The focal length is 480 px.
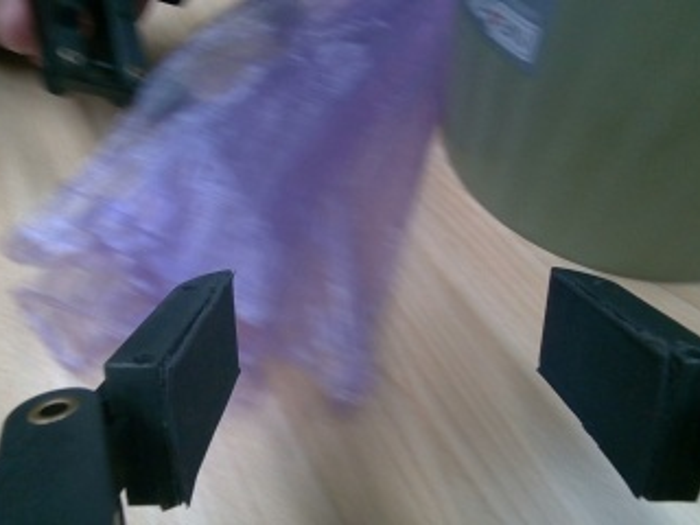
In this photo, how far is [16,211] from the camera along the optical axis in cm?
20.0

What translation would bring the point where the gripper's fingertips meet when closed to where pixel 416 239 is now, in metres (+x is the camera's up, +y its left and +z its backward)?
(0.016, -0.019, -0.079)

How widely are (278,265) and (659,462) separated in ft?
0.437

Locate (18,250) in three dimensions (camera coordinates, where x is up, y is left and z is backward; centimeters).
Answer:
(0.5, 13.2, -18.7)

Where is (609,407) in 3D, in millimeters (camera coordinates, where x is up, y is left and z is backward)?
(-25, -44, -80)

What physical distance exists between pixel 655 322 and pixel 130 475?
0.083 meters

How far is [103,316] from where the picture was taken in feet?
0.552

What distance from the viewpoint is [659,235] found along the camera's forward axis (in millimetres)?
160

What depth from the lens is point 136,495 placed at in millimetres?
67

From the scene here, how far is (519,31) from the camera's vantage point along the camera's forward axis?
142 millimetres

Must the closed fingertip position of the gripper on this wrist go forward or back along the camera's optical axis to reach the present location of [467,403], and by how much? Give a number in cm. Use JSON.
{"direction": "forward", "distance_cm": 4.0}

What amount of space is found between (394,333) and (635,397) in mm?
97

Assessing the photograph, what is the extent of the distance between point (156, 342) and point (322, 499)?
0.088 metres

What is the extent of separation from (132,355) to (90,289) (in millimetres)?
129

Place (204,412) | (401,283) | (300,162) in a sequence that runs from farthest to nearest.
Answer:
(300,162), (401,283), (204,412)

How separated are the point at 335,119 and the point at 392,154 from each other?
0.034 metres

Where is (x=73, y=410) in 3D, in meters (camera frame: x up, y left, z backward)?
(-0.019, 0.036, -0.061)

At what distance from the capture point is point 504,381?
15.7 centimetres

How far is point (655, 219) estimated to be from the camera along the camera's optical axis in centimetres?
15.6

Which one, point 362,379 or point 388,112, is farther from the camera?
point 388,112

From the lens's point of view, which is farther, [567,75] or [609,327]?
[567,75]

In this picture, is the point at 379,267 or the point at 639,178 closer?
the point at 639,178

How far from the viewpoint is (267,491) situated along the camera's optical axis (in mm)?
135

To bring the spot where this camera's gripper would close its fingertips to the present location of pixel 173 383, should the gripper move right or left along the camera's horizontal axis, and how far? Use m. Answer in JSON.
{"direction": "left", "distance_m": 0.032}

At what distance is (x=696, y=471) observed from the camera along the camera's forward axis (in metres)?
0.069

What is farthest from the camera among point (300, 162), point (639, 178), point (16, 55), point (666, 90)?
point (16, 55)

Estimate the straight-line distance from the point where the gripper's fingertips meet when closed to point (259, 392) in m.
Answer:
0.065
